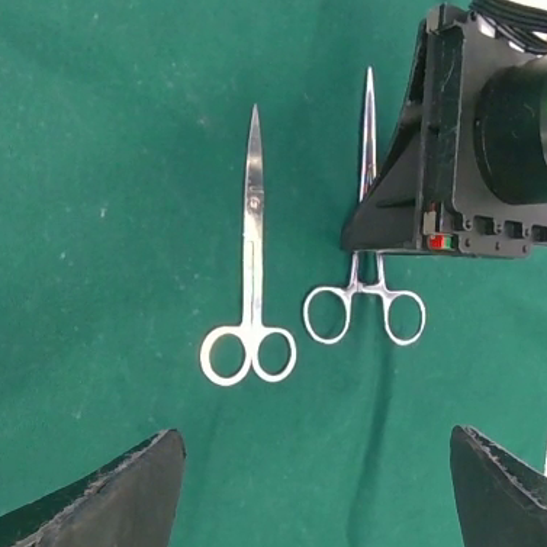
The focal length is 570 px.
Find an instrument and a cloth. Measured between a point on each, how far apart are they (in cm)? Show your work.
Instrument: pixel (250, 330), depth: about 28.0 cm
Cloth: pixel (60, 134), depth: about 22.1 cm
Difference in the image plane: about 10.0 cm
Depth difference = 28.0 - 22.1 = 5.9 cm
Distance = sqrt(difference in the image plane^2 + depth difference^2) = sqrt(10.0^2 + 5.9^2) = 11.6 cm
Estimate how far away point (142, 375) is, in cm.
24.9
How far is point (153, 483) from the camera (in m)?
0.123
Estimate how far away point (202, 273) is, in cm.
26.3
